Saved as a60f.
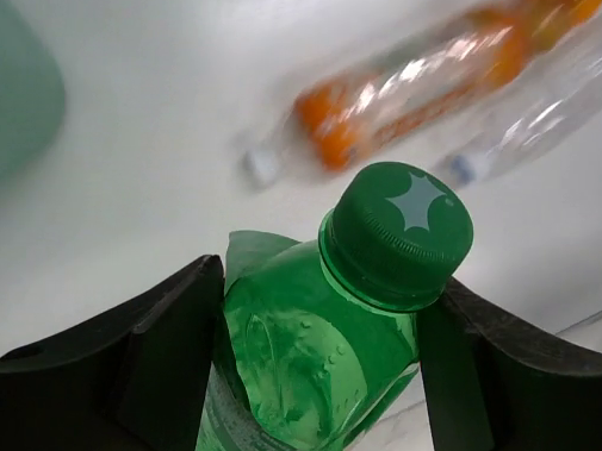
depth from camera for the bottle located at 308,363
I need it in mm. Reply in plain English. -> 109 mm, roughly.
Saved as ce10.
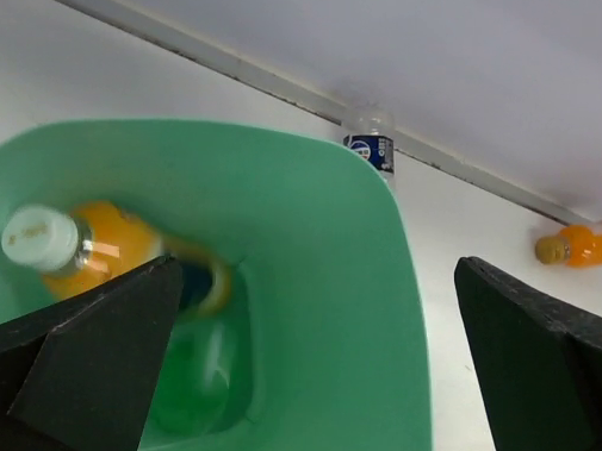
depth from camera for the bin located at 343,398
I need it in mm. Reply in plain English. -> About 286 mm.
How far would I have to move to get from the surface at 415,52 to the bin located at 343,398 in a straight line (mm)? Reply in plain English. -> Approximately 355 mm.
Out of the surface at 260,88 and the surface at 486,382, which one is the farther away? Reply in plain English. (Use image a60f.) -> The surface at 260,88.
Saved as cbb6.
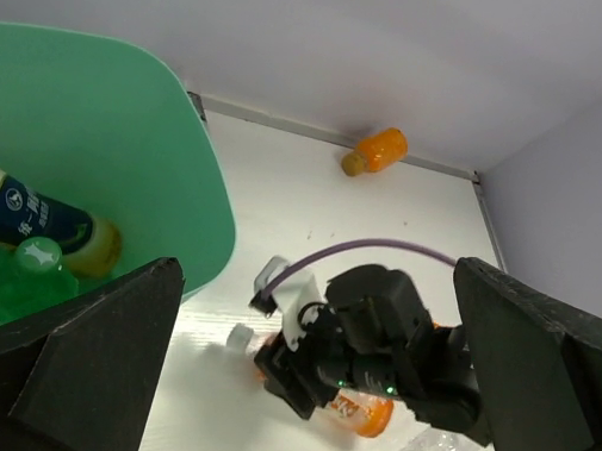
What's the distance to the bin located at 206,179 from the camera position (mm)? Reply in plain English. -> 357 mm.
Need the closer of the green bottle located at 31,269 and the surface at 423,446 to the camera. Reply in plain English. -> Should be the green bottle located at 31,269.
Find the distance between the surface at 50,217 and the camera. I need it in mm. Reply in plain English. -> It's roughly 415 mm from the lens.
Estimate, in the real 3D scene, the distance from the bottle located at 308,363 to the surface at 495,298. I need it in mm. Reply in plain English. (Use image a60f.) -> Roughly 371 mm.
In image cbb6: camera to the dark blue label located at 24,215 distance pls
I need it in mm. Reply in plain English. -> The camera is 389 mm from the dark blue label located at 24,215.
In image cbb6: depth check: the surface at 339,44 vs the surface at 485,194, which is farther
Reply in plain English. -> The surface at 485,194 is the farther one.
